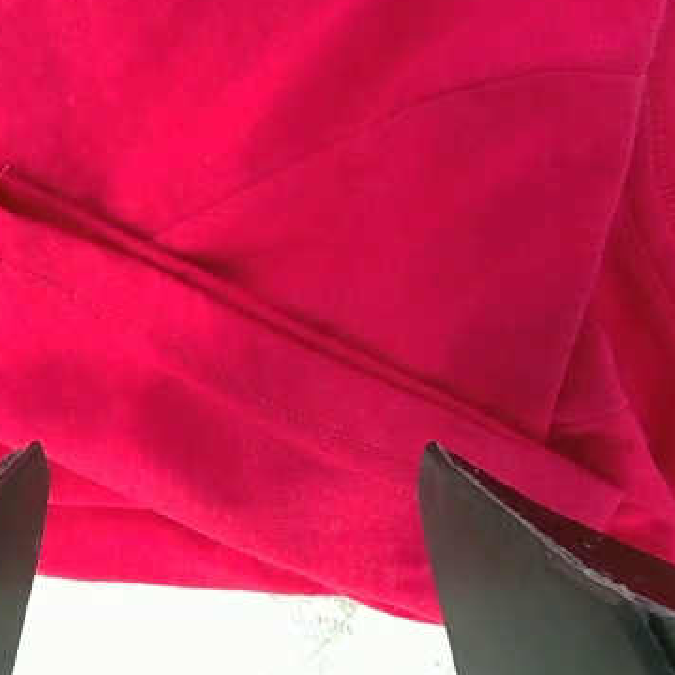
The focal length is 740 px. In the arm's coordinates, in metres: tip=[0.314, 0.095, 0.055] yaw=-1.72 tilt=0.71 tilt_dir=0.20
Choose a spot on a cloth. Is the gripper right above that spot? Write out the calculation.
Cloth: pixel (236, 208)
Going straight down, the gripper lands at: (268, 425)
Offset right in the picture ≈ -0.009 m
Offset up in the picture ≈ 0.051 m
Picture right, in the arm's axes = (cos(yaw), sin(yaw)) = (cos(-1.72), sin(-1.72)) = (-0.149, -0.989)
Picture up, in the arm's axes = (-sin(yaw), cos(yaw)) = (0.989, -0.149)
Move = offset right × picture right + offset up × picture up = -0.009 × (-0.149, -0.989) + 0.051 × (0.989, -0.149) = (0.052, 0.001) m
New position = tip + move = (0.314, 0.095) + (0.052, 0.001) = (0.366, 0.096) m
Length of the move = √(0.052² + 0.001²) = 0.052 m
Lined up (within 0.02 m)? 0.052 ≥ 0.02, so no
